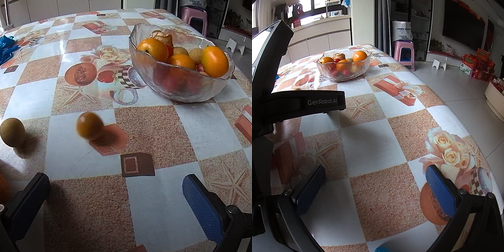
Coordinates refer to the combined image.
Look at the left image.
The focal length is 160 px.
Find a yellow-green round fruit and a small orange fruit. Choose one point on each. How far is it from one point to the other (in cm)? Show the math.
Yellow-green round fruit: pixel (12, 132), depth ~ 11.9 cm
Small orange fruit: pixel (89, 125), depth ~ 11.8 cm
Offset in the image plane ~ 7.1 cm
Depth offset = 11.9 - 11.8 = 0.1 cm
Total distance = sqrt(offset in the image plane**2 + depth offset**2) = sqrt(7.1**2 + 0.1**2) = 7.1 cm
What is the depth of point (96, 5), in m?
1.108
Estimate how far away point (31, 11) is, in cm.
101.2
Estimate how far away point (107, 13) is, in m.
0.382
